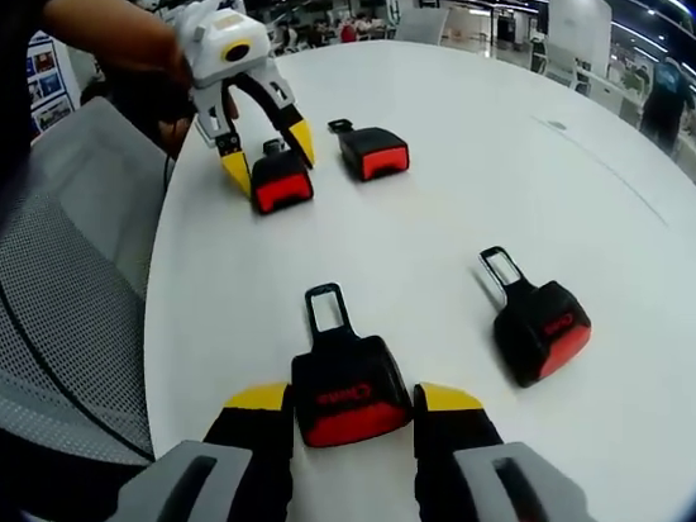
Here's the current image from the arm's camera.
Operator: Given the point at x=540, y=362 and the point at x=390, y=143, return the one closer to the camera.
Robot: the point at x=540, y=362
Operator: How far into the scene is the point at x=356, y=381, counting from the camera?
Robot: 10.7 centimeters
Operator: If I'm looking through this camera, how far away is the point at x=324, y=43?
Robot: 387.6 centimeters
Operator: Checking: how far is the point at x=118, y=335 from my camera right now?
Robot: 15.9 centimeters
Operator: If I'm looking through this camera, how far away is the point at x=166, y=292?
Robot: 18.6 centimeters
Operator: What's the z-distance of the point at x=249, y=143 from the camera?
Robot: 34.7 centimeters
